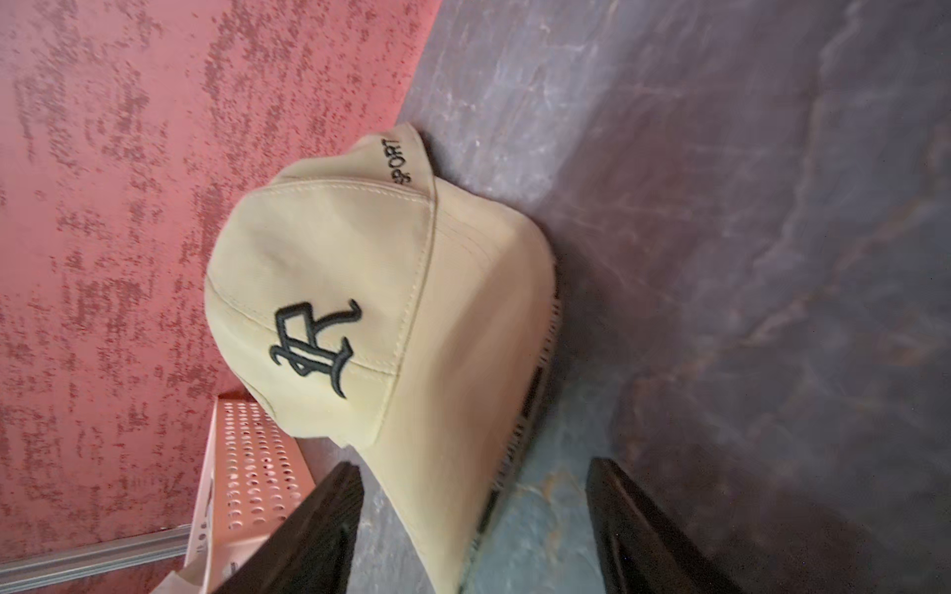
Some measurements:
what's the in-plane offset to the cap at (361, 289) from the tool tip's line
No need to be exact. Left: 5 cm, up: 2 cm
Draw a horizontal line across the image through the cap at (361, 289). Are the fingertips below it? Yes
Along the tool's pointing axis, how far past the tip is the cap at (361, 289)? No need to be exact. 8 cm
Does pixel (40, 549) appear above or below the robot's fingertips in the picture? Below
